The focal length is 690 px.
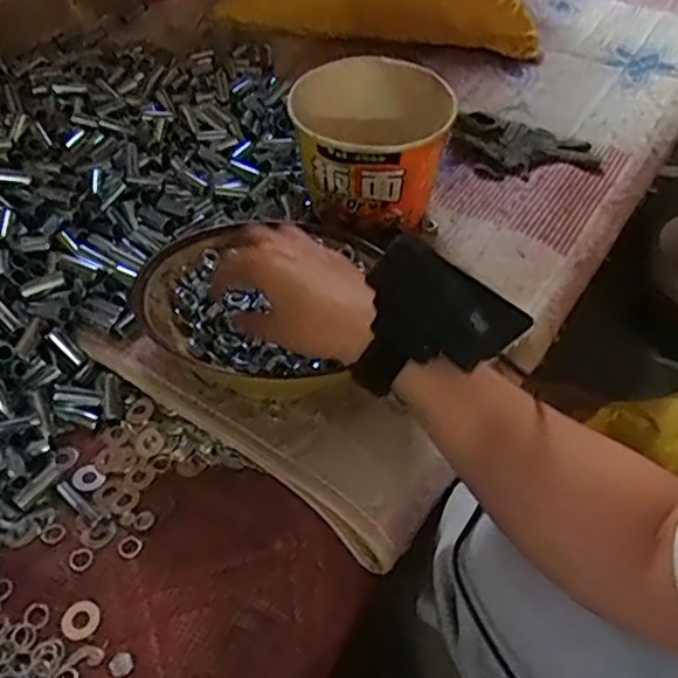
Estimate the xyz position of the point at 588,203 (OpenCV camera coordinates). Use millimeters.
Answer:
(249, -135, 684)

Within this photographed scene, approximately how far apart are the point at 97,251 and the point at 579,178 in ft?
1.56

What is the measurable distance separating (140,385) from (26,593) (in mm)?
155

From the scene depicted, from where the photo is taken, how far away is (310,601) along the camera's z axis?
1.411ft

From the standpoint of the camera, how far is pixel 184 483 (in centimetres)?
46.0

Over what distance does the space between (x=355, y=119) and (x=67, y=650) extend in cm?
52.4

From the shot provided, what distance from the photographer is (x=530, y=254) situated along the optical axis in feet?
2.05

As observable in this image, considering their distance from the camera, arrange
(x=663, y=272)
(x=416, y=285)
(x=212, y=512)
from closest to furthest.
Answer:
(x=416, y=285), (x=212, y=512), (x=663, y=272)

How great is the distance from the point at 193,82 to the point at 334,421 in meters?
0.45

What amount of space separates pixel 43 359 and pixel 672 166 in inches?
57.12

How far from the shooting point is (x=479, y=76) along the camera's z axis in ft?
2.79

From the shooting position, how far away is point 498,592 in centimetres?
39.9

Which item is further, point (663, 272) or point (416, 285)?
point (663, 272)

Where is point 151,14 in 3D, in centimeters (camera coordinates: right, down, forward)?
(-23.1, -40.0, 84.5)

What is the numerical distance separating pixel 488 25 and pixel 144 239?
0.55 m

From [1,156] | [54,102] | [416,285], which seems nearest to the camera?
[416,285]

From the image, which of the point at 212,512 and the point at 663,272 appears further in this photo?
the point at 663,272

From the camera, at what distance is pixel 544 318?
58.3cm

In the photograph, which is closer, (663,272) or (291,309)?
(291,309)

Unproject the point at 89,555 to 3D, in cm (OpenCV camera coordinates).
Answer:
(-15.4, 13.4, 42.4)

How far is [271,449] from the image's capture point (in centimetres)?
46.0

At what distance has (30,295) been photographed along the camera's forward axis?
0.52m

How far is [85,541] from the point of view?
43.1 centimetres
